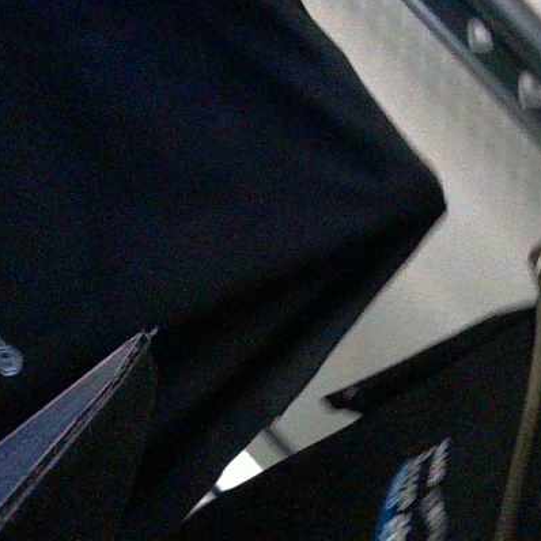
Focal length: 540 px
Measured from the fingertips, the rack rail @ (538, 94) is 0.327 metres away.
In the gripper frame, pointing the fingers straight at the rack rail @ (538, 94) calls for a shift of 0.141 metres to the right and 0.041 metres down.
